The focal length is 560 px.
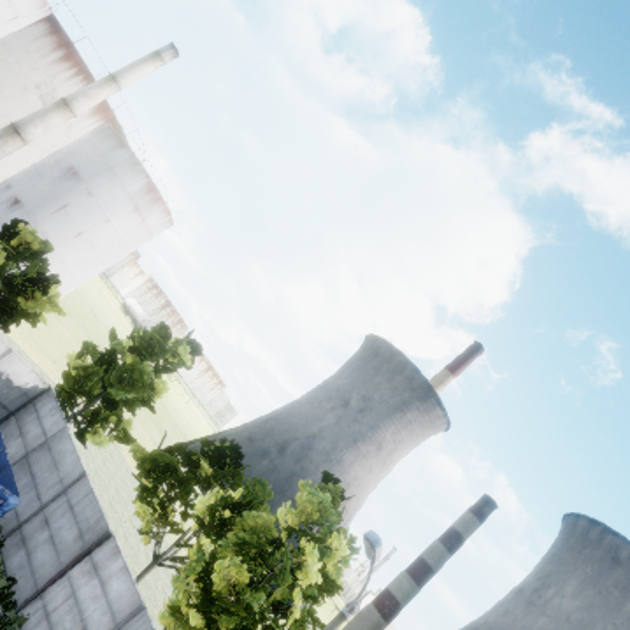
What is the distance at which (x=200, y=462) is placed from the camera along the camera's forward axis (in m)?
25.6

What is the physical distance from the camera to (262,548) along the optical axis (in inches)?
836

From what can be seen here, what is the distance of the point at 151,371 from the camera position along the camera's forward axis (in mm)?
29755

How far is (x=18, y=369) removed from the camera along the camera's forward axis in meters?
24.5

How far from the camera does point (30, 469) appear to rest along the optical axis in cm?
2334

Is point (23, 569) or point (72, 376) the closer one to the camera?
point (23, 569)

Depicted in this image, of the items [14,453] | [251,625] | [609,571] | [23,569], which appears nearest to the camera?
[251,625]

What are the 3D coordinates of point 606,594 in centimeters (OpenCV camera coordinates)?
(3912, 3679, 8203)

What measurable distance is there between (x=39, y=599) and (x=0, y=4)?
1670 inches

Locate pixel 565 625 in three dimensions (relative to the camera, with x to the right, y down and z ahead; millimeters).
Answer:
(33123, 40398, 81166)

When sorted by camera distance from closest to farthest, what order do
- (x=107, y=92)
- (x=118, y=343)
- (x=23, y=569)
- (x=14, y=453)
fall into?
(x=23, y=569)
(x=14, y=453)
(x=118, y=343)
(x=107, y=92)

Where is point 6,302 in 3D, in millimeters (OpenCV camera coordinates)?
(-14201, -751, 25493)

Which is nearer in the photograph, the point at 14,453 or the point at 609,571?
the point at 14,453

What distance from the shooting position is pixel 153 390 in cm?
2955

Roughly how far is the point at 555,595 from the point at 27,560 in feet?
271

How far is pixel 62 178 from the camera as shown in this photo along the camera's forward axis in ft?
174

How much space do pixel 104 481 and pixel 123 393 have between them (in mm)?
17485

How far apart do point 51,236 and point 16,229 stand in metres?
30.2

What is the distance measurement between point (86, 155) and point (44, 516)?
137ft

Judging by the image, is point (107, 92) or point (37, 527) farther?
point (107, 92)

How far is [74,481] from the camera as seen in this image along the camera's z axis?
22.3 m

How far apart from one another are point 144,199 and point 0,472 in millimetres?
40152

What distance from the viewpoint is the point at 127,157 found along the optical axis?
54.4 metres
